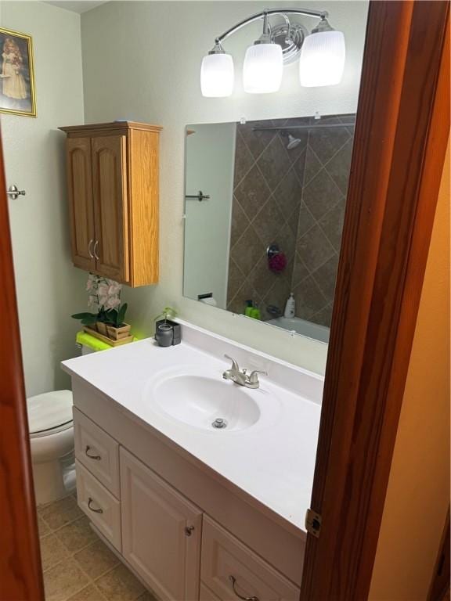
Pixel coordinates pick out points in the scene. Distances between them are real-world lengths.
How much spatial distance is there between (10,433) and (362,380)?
505mm

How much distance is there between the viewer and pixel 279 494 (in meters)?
0.98

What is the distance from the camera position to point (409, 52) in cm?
53

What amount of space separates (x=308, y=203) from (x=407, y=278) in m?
0.88

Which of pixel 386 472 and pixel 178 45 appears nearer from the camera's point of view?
pixel 386 472

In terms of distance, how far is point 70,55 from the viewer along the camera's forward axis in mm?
2098

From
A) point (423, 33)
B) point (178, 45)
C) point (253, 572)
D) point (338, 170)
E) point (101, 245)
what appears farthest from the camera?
point (101, 245)

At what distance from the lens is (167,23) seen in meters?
1.68

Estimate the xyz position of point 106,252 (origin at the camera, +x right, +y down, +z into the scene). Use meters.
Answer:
(-0.56, -0.23, 1.94)

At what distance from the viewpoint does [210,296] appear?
1779 millimetres

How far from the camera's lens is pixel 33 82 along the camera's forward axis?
6.59ft

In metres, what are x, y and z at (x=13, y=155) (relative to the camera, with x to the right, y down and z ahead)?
(-1.05, -0.72, 2.02)

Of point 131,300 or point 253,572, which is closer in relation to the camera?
point 253,572

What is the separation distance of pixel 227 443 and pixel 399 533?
47 centimetres

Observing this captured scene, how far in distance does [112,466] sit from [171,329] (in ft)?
2.02

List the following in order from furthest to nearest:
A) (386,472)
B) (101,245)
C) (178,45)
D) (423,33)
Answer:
(101,245) → (178,45) → (386,472) → (423,33)

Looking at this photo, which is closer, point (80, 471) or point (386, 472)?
point (386, 472)

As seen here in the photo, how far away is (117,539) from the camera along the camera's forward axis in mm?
1559

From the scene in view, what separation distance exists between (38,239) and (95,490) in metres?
1.32

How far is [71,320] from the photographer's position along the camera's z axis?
7.93ft

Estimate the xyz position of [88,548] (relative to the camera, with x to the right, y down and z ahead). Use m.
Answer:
(-0.60, 1.09, 1.79)

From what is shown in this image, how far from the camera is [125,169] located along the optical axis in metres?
1.73

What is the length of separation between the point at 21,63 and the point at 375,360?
7.12 ft
